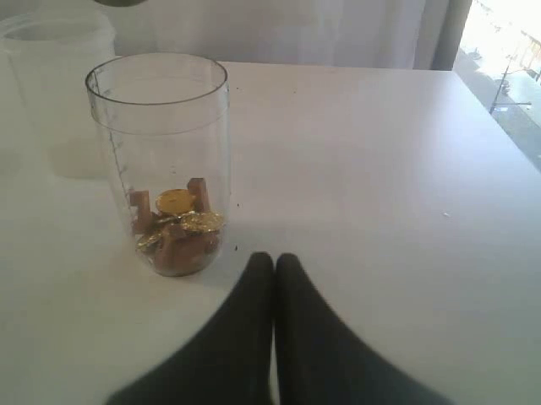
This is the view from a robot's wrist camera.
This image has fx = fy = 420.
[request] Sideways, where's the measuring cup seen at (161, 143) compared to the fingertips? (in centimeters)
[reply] Left: 6.6 cm.
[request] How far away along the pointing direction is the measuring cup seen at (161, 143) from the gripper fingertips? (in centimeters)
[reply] Around 14.6 cm.
